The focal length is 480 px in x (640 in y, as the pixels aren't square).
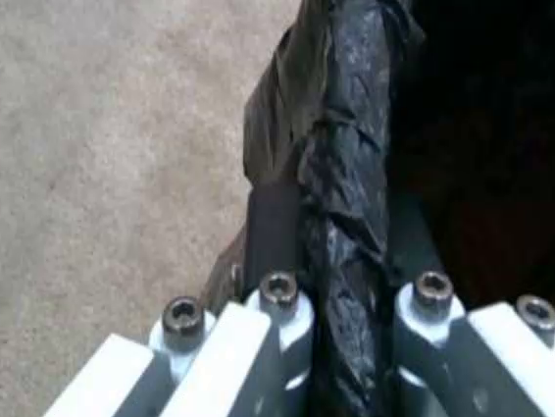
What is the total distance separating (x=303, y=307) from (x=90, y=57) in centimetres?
53.9

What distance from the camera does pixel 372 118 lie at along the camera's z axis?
10.5 cm

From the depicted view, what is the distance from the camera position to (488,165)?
214mm

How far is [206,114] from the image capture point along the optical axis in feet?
1.920

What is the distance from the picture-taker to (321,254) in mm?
96

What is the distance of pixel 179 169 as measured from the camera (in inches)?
20.67

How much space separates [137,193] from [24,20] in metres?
0.225

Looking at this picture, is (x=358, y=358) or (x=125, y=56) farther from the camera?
(x=125, y=56)

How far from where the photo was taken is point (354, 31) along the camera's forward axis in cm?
10.6

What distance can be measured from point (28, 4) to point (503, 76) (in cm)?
56.0

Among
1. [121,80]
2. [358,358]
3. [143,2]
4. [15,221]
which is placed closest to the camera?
[358,358]

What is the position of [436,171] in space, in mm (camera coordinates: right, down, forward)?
(73, -13, 216)

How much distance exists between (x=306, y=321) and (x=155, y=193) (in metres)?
0.429

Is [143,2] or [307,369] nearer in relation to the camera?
[307,369]

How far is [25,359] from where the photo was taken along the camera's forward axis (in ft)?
1.225

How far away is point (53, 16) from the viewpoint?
1.875 ft

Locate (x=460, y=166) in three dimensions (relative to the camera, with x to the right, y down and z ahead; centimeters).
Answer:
(8.3, -1.4, 21.5)

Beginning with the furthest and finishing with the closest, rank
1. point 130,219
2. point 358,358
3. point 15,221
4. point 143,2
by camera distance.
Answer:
point 143,2 → point 130,219 → point 15,221 → point 358,358

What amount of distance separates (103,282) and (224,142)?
0.199 m

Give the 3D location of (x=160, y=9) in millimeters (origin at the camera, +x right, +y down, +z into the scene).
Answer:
(-161, -206, 653)

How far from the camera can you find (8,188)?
1.441 feet

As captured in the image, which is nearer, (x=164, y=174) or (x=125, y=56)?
(x=164, y=174)

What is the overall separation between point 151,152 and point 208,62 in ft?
0.518
